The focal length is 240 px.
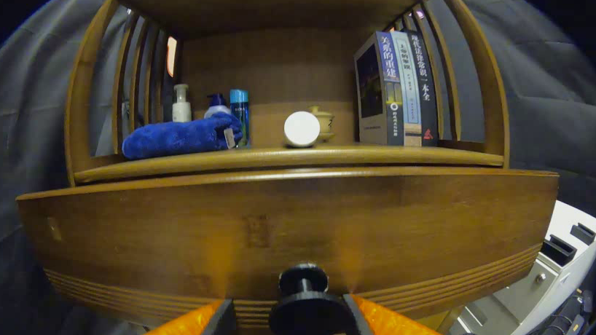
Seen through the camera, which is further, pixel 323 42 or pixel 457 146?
pixel 323 42

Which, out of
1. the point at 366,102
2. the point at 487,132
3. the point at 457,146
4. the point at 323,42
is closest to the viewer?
the point at 487,132

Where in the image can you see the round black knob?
(303, 301)

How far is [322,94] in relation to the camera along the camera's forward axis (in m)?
0.600

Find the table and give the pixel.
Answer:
(283, 156)

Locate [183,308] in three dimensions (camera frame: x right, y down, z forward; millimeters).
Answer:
(-91, 123, 140)

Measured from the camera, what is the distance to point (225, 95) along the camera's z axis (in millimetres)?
589

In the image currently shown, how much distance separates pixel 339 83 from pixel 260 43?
25.0cm

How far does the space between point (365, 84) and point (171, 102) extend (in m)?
0.461

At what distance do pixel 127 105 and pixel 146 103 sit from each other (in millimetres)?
63

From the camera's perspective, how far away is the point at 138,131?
0.341 meters

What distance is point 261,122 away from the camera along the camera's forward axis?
0.604 meters

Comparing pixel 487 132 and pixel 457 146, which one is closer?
pixel 487 132

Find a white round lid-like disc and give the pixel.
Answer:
(301,128)

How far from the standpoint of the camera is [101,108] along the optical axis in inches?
11.67

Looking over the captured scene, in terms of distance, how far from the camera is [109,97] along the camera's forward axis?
31.6 cm

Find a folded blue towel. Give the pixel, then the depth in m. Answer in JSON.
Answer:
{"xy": [178, 138], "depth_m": 0.338}

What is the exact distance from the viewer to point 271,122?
1.986 ft

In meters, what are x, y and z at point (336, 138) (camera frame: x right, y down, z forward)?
(0.101, -0.090, 0.615)

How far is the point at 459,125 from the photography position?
1.118 feet

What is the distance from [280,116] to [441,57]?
41.7 cm

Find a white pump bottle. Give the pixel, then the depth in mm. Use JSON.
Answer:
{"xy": [181, 105], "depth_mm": 520}
